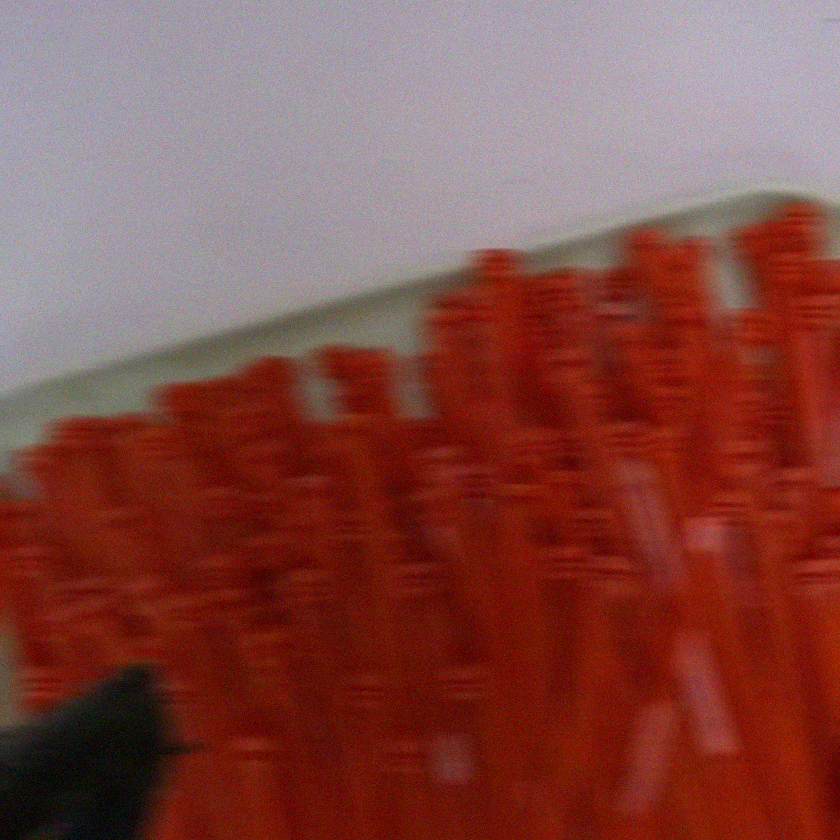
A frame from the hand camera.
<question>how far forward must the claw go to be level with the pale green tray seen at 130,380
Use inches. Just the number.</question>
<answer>4.5</answer>
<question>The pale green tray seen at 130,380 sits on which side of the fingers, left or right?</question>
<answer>left</answer>
